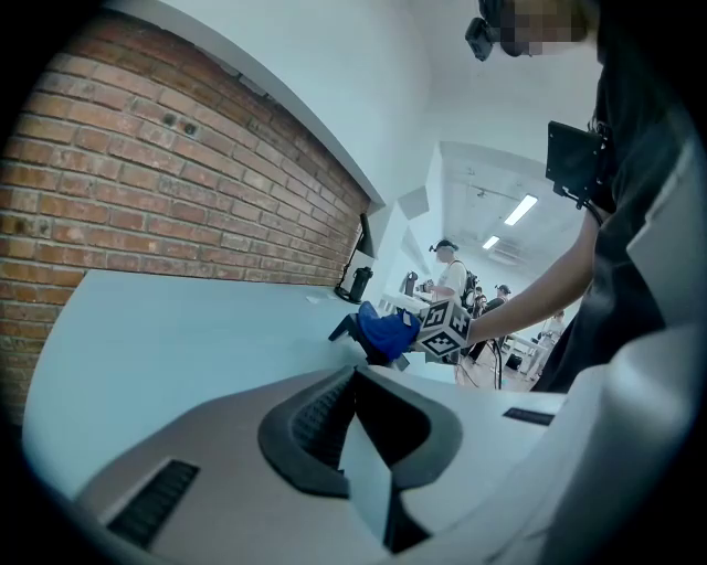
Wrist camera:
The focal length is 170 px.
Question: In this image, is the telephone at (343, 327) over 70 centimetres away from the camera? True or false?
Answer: False.

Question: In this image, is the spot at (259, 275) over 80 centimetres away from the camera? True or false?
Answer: False.

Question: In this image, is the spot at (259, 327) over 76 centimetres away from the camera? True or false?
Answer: False.

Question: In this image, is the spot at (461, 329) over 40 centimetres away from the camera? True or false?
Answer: False.

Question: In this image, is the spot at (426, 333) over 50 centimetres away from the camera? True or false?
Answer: False.

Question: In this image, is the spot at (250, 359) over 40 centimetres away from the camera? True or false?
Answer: False.

